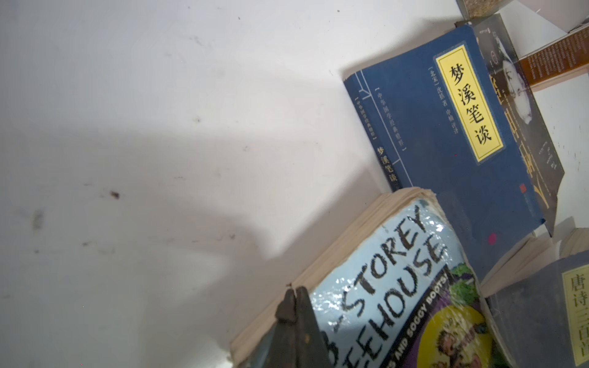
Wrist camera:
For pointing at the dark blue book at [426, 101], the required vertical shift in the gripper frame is up.
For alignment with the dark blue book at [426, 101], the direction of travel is right.
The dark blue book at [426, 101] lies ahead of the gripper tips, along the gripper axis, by 11 cm.
